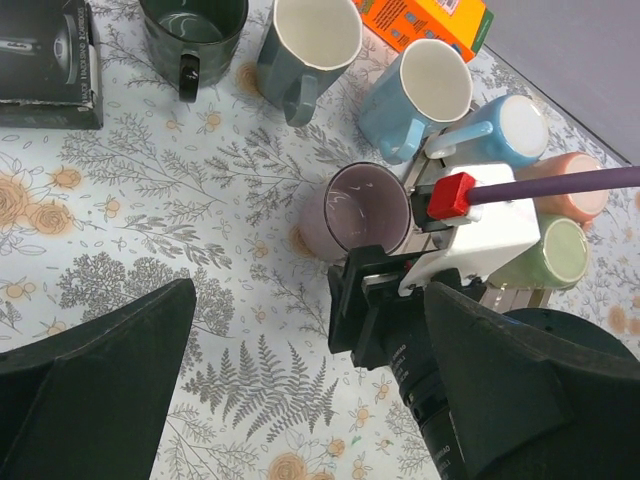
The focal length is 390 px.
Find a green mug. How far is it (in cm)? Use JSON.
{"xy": [556, 262], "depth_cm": 42.2}
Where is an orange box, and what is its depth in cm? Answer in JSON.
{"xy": [461, 22], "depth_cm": 43.6}
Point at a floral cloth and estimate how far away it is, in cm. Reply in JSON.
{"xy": [181, 190], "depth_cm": 38.5}
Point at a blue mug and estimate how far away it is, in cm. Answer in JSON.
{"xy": [507, 130], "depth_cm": 41.8}
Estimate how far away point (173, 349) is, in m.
0.13
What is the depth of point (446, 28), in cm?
42.9
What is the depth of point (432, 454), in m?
0.20
